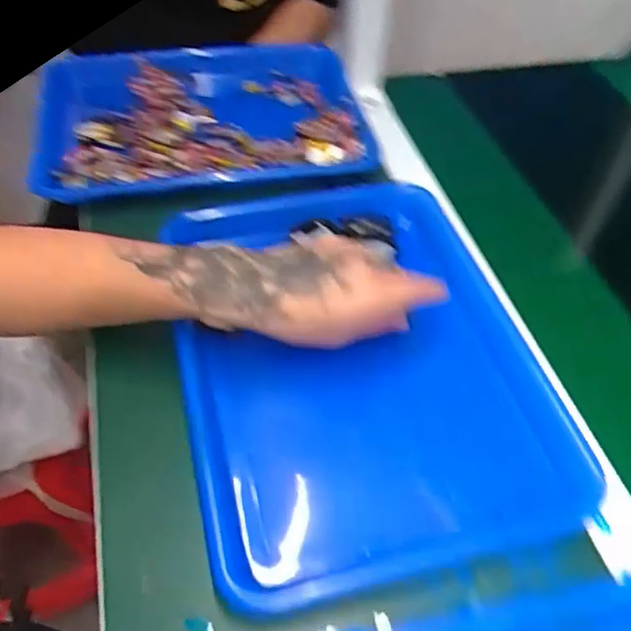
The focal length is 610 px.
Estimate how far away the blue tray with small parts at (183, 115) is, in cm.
65.9
